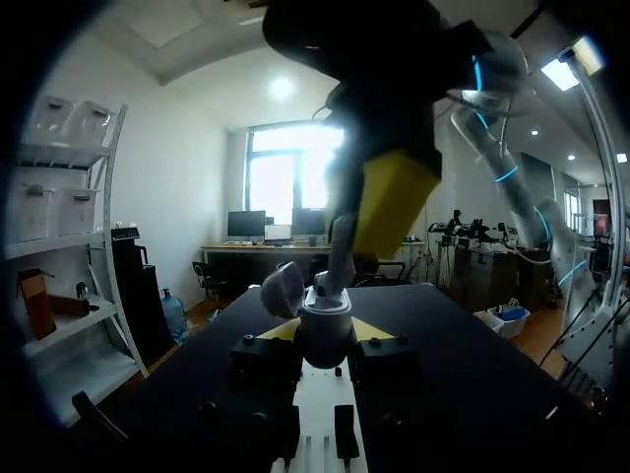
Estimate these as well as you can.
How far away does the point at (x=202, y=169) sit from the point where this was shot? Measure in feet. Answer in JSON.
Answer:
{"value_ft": 7.5}
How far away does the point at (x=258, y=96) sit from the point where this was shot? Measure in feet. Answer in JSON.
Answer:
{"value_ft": 6.7}
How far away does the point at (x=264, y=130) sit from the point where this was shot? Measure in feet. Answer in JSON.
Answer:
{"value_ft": 9.6}
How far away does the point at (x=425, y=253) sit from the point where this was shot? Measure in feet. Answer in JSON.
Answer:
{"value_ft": 8.3}
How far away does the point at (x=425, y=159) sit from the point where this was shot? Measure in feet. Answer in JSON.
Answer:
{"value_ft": 0.2}
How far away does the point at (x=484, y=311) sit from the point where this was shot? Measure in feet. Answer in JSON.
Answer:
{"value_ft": 4.0}
